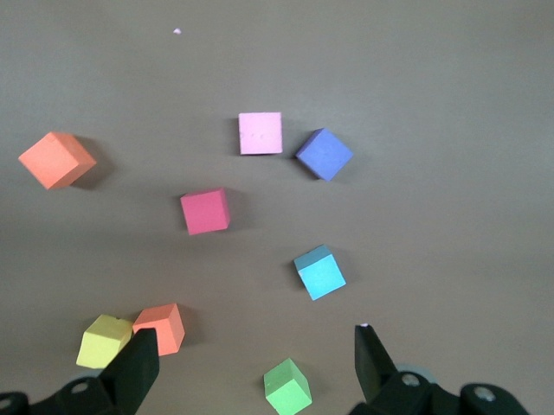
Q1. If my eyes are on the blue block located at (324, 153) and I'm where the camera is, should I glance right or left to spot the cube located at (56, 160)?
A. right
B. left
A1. B

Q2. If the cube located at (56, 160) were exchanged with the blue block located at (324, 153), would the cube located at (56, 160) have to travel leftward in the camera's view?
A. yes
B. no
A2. B

